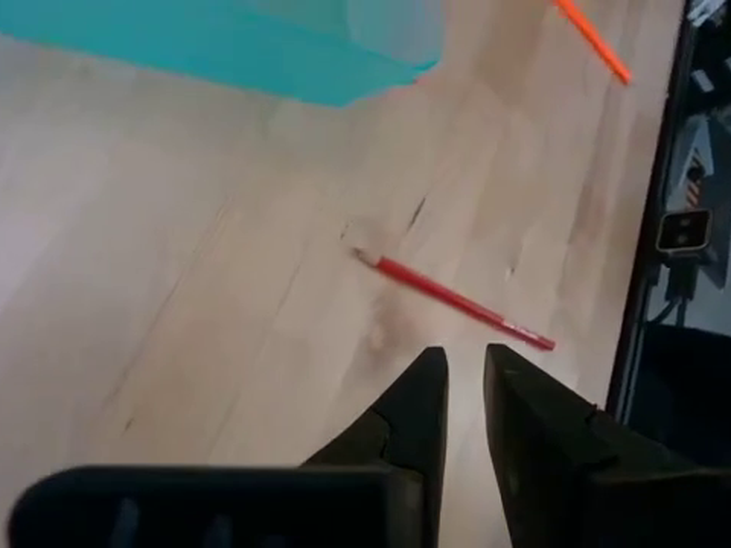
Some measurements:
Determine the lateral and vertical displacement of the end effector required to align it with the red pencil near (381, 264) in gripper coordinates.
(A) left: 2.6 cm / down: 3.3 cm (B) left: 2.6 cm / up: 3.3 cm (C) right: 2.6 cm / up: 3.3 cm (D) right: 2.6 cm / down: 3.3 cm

(A)

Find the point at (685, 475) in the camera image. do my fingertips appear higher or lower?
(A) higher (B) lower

(A)

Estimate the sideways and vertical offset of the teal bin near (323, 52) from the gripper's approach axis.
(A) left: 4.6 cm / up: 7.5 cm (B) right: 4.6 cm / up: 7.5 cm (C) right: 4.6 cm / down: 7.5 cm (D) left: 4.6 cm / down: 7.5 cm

(A)

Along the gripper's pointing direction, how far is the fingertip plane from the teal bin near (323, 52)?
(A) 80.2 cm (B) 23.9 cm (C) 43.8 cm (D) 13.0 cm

(D)

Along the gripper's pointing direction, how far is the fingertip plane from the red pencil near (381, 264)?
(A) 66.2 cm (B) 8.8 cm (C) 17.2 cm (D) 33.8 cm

(C)

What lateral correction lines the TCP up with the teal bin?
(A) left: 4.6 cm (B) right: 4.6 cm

(A)

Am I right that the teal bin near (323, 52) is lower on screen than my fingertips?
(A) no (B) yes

(A)

